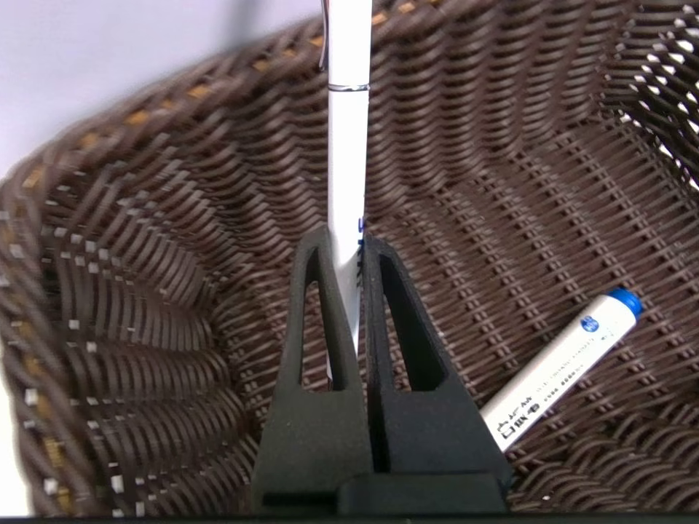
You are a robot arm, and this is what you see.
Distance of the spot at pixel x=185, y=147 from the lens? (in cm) 14.7 centimetres
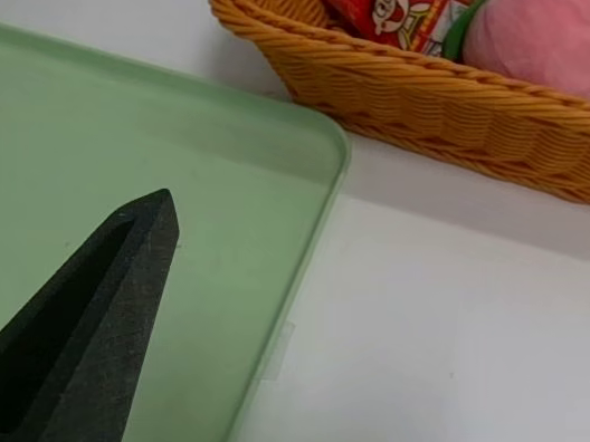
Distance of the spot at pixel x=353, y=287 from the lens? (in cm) 35.5 centimetres
